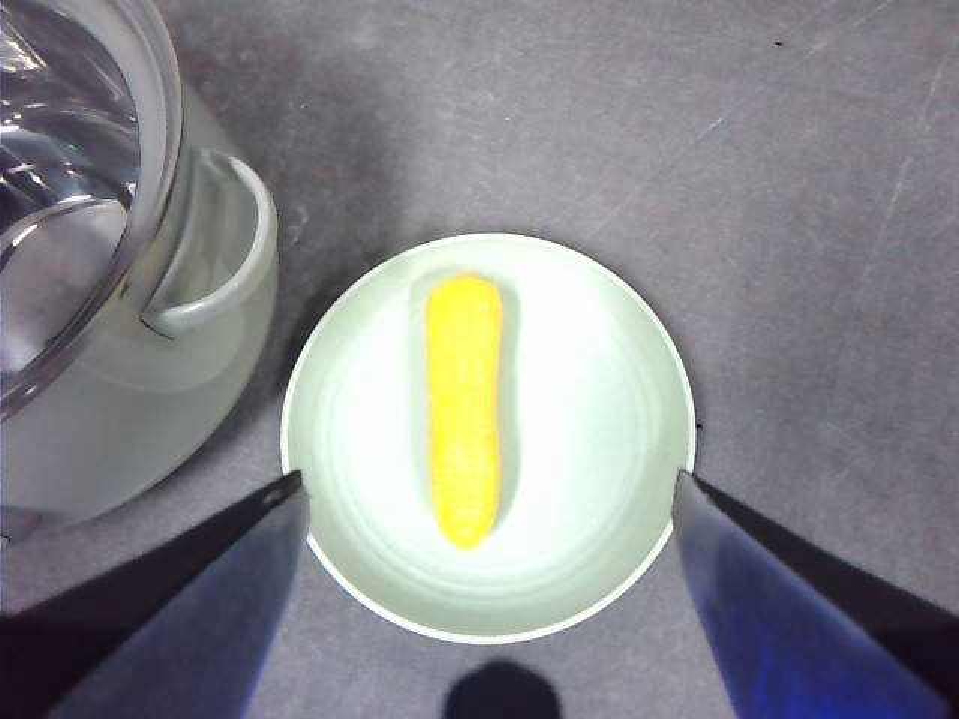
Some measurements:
[INFO] longest extent of the corn: 0.132m
[INFO] the corn grasp width: 0.031m
[INFO] sensor-to-corn distance: 0.330m
